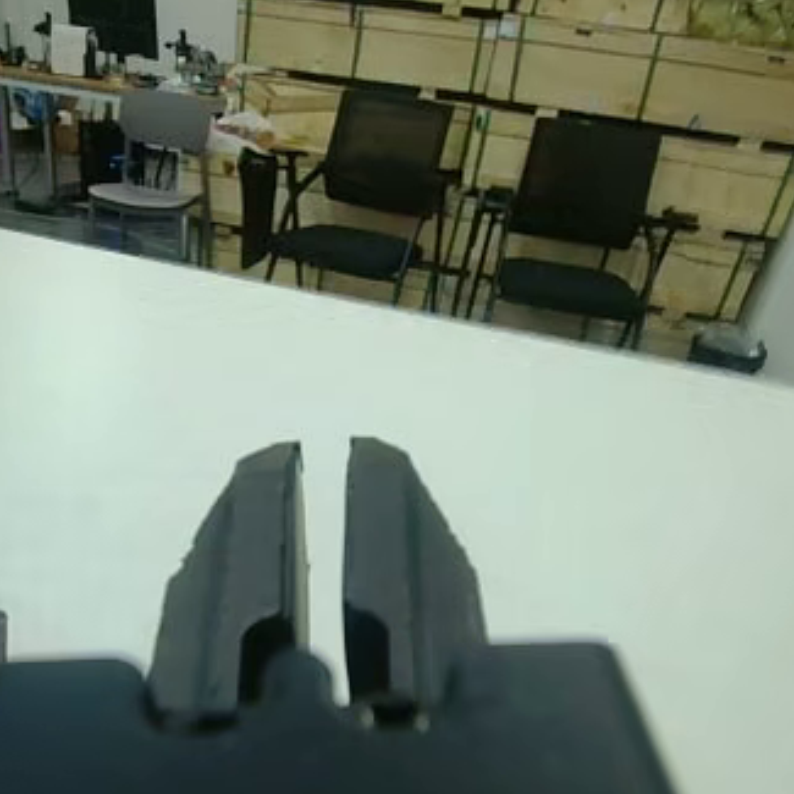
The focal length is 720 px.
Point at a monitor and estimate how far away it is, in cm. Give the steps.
Pixel: (118, 13)
Edges: (69, 15), (154, 22)
Span in the image = sqrt((154 - 69)^2 + (22 - 15)^2) = 85 px
Physical span: about 44.2 cm
Depth = focal length * physical span / span in the image = 720 * 44.2 / 85 = 374.4 cm
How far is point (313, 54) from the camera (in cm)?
281.4
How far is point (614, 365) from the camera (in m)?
0.60
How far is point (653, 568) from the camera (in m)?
0.35
